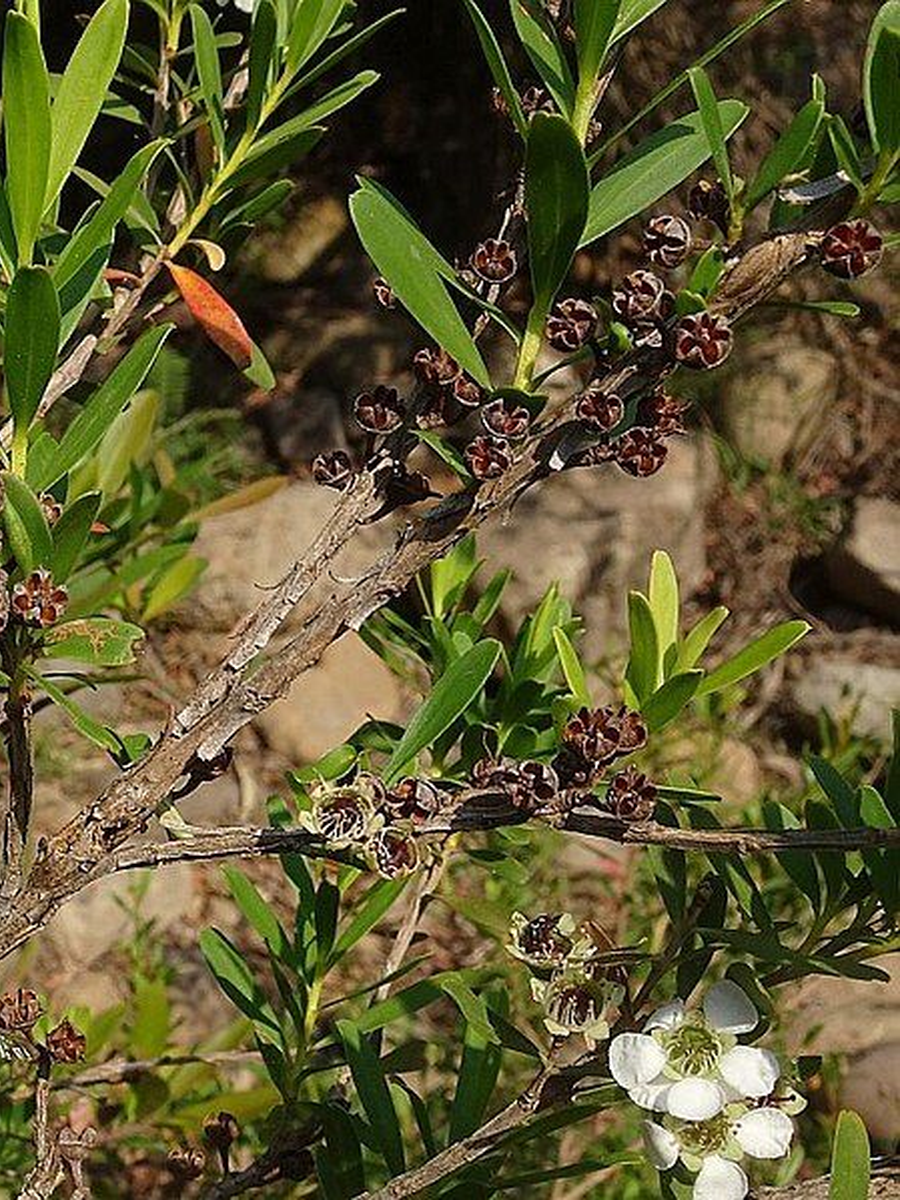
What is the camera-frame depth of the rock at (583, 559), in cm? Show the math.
Opposite edges: (508, 615), (712, 452)
Real size across the view ≈ 7.3 cm
Size in the image = √((712 - 508)² + (615 - 452)²) = 261 px
Focal length ≈ 5540 px
Depth = focal length × real size / size in the image = 5540 × 7.3 / 261 = 155.0 cm
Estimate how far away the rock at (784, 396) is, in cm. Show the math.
Opposite edges: (777, 342), (777, 466)
Real size across the view ≈ 3.9 cm
Size in the image = 466 - 342 = 124 px
Depth = focal length × real size / size in the image = 5540 × 3.9 / 124 = 174.2 cm
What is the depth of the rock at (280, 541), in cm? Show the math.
Opposite edges: (182, 611), (393, 521)
Real size across the view ≈ 6.2 cm
Size in the image = √((393 - 182)² + (611 - 521)²) = 229 px
Depth = focal length × real size / size in the image = 5540 × 6.2 / 229 = 150.0 cm
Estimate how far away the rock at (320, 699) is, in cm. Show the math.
Opposite edges: (282, 757), (381, 658)
Real size across the view ≈ 3.6 cm
Size in the image = √((381 - 282)² + (757 - 658)²) = 140 px
Depth = focal length × real size / size in the image = 5540 × 3.6 / 140 = 142.5 cm
